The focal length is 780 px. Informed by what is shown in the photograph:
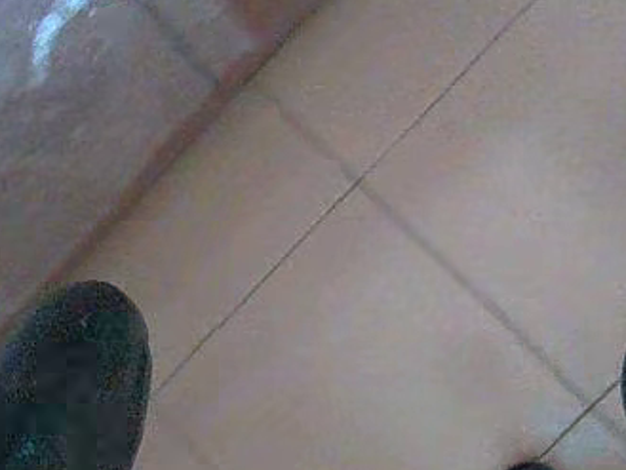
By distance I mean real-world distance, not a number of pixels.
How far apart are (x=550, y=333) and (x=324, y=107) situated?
0.991 ft

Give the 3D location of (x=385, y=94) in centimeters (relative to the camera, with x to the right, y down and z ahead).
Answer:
(6.9, -13.2, 74.9)

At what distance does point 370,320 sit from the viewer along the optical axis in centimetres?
71.4

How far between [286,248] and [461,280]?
17.1cm

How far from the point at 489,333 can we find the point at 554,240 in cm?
10.2

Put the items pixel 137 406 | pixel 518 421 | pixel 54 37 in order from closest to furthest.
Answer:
pixel 137 406
pixel 54 37
pixel 518 421

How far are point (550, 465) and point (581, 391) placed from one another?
71 millimetres

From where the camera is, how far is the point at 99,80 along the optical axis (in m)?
0.51

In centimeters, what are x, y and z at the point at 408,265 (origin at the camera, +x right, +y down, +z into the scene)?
(8.8, 2.9, 71.6)

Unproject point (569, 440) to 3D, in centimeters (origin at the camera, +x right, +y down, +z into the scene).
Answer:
(22.7, 18.1, 66.2)

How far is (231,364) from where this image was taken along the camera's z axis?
29.19 inches

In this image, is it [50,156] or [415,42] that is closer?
[50,156]

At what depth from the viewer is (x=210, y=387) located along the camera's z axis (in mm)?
744

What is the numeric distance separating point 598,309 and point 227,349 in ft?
1.13

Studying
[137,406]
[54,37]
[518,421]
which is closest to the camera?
[137,406]

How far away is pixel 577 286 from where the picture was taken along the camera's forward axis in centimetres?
68.1

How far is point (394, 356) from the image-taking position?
708mm

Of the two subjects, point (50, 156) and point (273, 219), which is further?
point (273, 219)

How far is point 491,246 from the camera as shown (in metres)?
0.70

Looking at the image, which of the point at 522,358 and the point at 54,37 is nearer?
the point at 54,37

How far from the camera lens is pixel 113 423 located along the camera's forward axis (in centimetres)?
8.6

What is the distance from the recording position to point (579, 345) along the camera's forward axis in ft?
2.21

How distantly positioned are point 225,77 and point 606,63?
0.34m
